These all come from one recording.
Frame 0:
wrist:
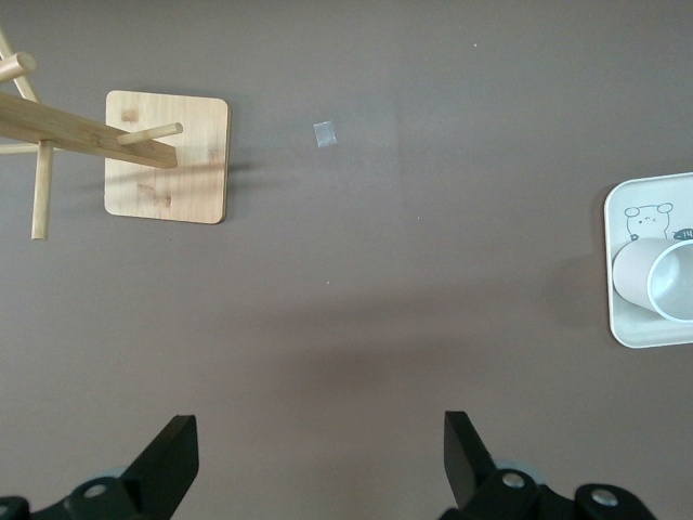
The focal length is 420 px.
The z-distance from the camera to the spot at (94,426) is 60.4 cm.
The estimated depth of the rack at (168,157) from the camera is 52.5 cm.
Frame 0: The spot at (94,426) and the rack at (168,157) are 40.3 cm apart.
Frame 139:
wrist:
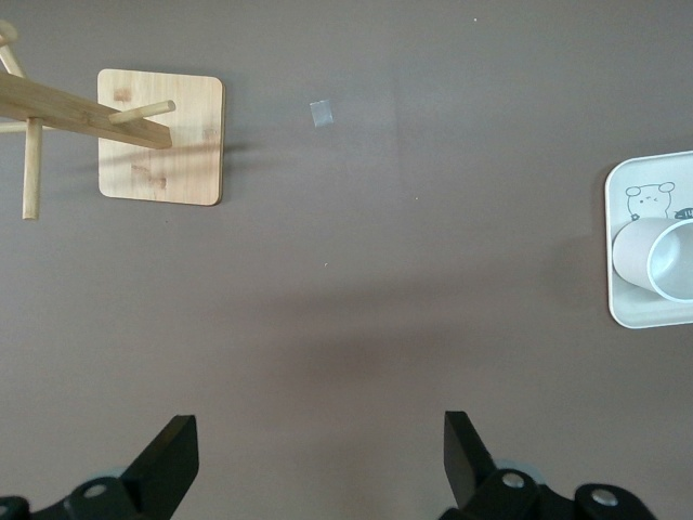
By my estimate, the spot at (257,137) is 53.7 cm from the camera.
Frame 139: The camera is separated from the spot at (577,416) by 57.5 cm.
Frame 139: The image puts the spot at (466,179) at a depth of 53.3 cm.
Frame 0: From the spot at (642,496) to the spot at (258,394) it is 55.2 cm.
